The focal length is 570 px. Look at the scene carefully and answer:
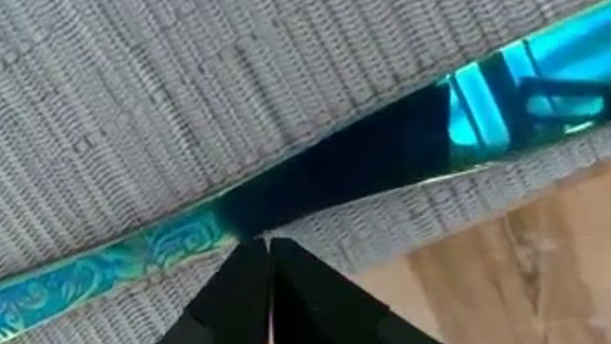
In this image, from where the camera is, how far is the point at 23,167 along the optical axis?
0.11 m

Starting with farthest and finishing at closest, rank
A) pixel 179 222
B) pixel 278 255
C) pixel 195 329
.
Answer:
pixel 179 222 > pixel 278 255 > pixel 195 329

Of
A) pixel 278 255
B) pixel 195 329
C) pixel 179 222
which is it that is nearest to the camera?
pixel 195 329

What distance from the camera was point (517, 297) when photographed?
122mm

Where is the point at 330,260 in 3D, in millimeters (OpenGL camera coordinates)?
(5, -18, -120)

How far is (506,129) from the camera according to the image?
4.36 inches

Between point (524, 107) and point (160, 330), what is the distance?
0.09m

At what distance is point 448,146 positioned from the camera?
11.2 centimetres

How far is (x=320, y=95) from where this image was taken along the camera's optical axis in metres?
0.11

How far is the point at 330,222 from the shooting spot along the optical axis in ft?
0.39

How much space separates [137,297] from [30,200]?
0.03 meters

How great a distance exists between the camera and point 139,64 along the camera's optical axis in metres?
0.11

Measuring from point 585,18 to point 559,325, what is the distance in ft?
0.20

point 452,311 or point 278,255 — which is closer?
point 278,255

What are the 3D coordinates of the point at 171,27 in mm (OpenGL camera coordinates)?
(-26, 28, -106)

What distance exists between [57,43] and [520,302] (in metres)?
0.11

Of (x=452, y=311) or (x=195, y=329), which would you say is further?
(x=452, y=311)

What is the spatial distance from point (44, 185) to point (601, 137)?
0.11 metres

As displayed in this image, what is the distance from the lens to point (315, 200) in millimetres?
115

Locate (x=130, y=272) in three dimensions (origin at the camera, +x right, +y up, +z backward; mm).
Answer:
(-38, -22, -121)

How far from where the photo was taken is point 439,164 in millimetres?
113

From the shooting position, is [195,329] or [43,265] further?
[43,265]

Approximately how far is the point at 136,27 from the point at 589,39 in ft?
0.27
